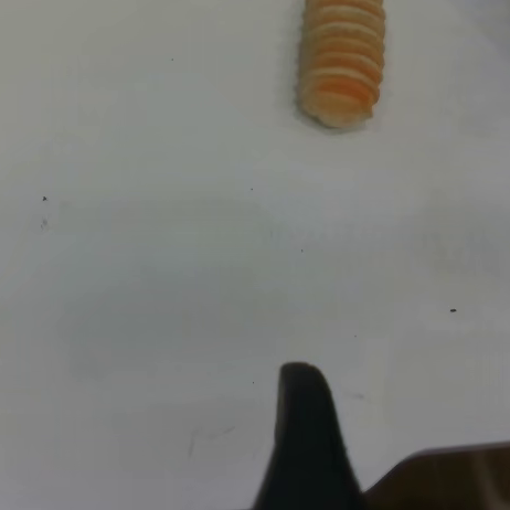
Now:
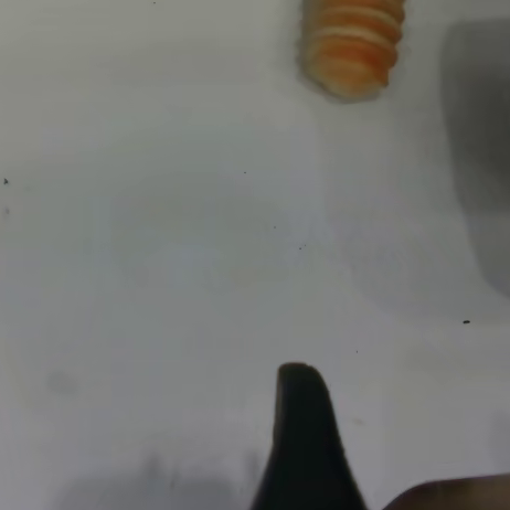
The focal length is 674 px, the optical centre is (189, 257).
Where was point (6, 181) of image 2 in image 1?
[44, 198]
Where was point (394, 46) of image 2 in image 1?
[377, 86]
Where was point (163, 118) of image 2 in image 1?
[181, 147]
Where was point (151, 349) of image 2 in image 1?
[171, 335]
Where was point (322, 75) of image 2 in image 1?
[316, 108]
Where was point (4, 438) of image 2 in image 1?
[39, 413]
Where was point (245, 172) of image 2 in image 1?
[252, 189]
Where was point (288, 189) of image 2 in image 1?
[290, 202]
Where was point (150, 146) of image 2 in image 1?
[169, 169]
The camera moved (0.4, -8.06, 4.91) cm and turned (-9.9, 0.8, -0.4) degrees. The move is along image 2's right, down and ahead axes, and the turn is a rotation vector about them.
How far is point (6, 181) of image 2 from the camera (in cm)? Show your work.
Same point in image 1: (44, 198)
Lens distortion: small
Without the rotation = (44, 198) rotated by (9.9, -0.8, 0.4) degrees = (30, 76)
Parallax in y = 76 - 181 = -105 px
Pixels from centre = 76 - 257 = -181 px
Depth = (focal length * move down - pixels from centre * move ahead) / parallax = (674 * (-8.06) - (-181) * 4.91) / (-105) = (-5432.44 - (-888.71)) / (-105) = -4543.73 / (-105) = 43.3 cm
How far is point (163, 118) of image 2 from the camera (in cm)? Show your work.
Same point in image 1: (181, 147)
Lens distortion: small
Without the rotation = (181, 147) rotated by (9.9, -0.8, 0.4) degrees = (172, 23)
Parallax in y = 23 - 118 = -95 px
Pixels from centre = 23 - 257 = -234 px
Depth = (focal length * move down - pixels from centre * move ahead) / parallax = (674 * (-8.06) - (-234) * 4.91) / (-95) = (-5432.44 - (-1148.94)) / (-95) = -4283.5 / (-95) = 45.1 cm
